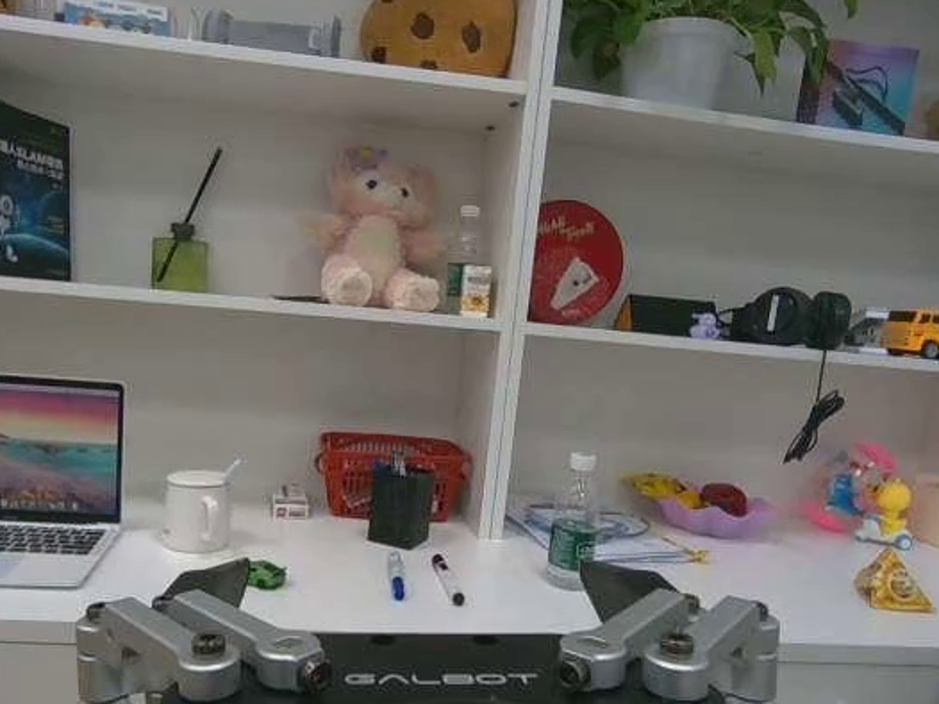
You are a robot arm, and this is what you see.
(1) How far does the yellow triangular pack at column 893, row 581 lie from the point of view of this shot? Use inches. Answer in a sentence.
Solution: Along the camera's viewing axis, the yellow triangular pack at column 893, row 581 is 37 in out.
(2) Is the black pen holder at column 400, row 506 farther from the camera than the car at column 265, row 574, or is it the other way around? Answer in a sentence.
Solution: In terms of distance to the camera, between the black pen holder at column 400, row 506 and the car at column 265, row 574 the larger belongs to the black pen holder.
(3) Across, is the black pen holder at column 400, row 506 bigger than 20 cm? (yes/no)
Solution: No
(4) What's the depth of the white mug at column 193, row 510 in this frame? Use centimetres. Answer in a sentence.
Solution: The camera is separated from the white mug at column 193, row 510 by 89 cm.
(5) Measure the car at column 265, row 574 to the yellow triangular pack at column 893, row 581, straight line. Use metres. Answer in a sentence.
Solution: The Euclidean distance from the car at column 265, row 574 to the yellow triangular pack at column 893, row 581 measures 0.84 m.
